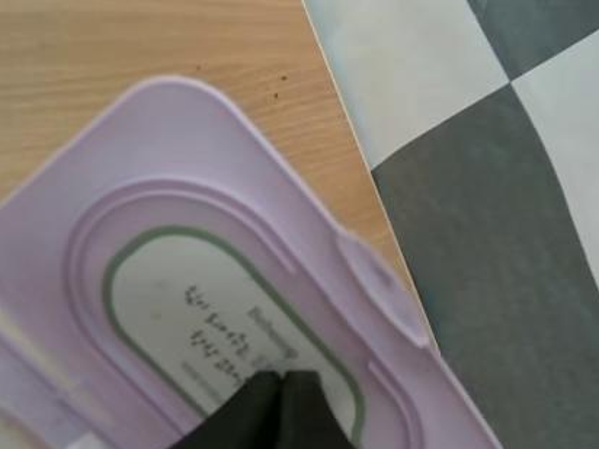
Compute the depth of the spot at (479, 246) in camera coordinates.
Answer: The camera is 9.8 inches from the spot at (479, 246).
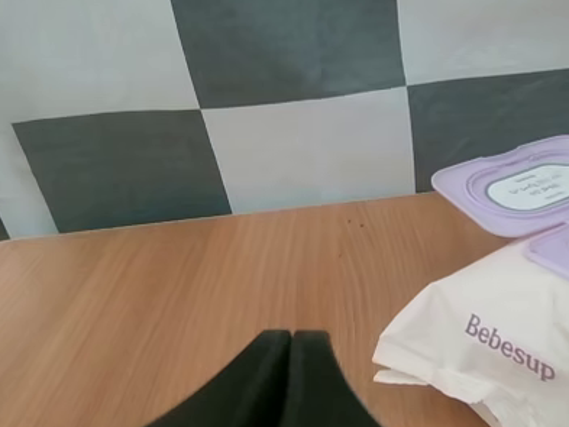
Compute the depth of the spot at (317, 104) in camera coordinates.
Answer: The camera is 16.5 inches from the spot at (317, 104).
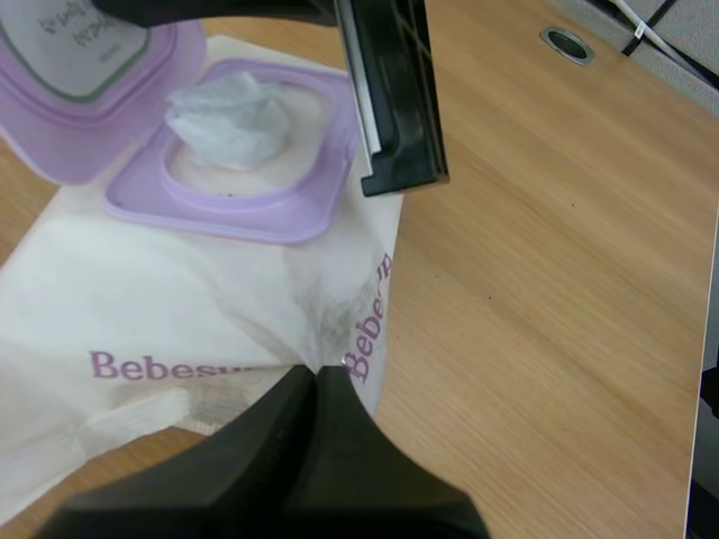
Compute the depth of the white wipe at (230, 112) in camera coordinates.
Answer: The camera is 6.0 inches from the white wipe at (230, 112).
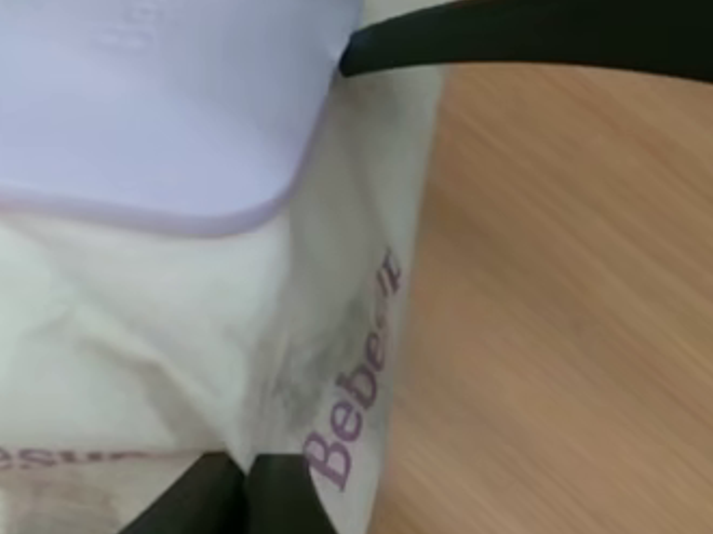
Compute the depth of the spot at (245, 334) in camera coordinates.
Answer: The camera is 5.3 inches from the spot at (245, 334).
